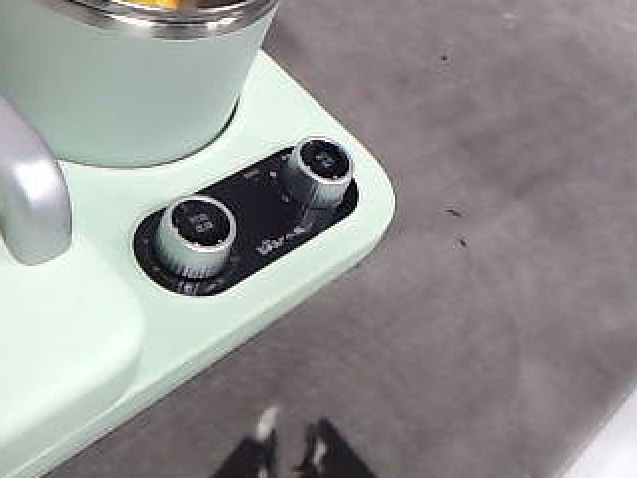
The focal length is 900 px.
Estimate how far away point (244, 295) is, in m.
0.404
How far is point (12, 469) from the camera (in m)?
0.316
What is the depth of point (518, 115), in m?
0.661
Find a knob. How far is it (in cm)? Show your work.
Pixel: (194, 229)
Endpoints: (180, 277), (207, 197)
Apparent size = sqrt((207 - 180)**2 + (277 - 197)**2) = 84 px
True size ~ 3.7 cm
Depth = focal length * true size / apparent size = 900 * 3.7 / 84 = 39.6 cm
